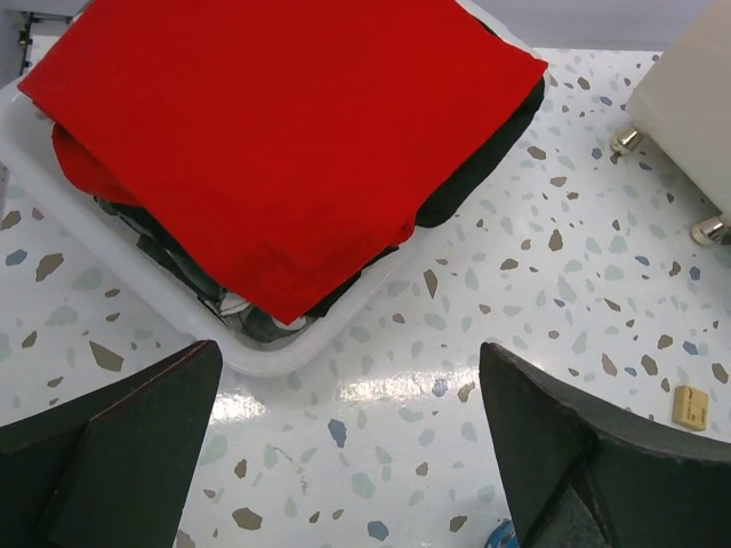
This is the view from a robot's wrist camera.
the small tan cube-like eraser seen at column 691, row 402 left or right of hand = right
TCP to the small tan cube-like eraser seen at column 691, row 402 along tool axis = 88 millimeters
